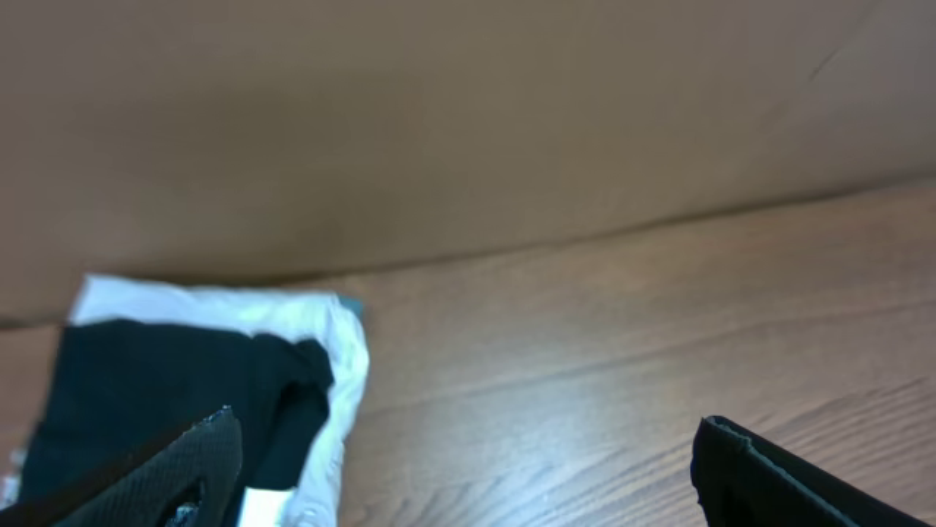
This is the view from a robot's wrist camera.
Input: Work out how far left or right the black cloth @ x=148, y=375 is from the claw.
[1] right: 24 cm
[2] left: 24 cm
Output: 2
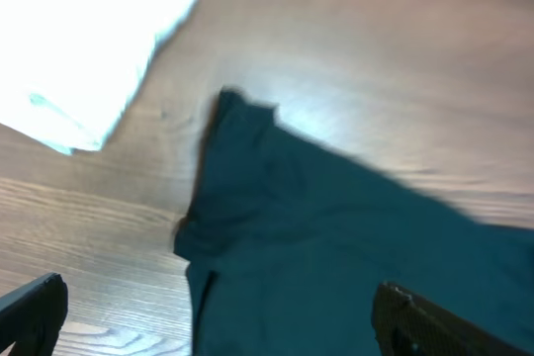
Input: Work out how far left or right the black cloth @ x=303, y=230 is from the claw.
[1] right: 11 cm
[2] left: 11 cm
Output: 1
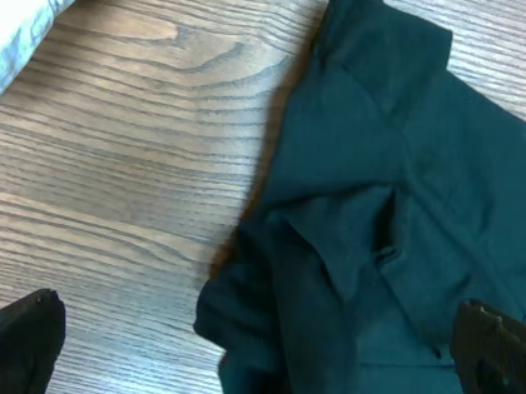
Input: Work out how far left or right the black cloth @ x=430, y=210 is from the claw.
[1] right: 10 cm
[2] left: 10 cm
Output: 1
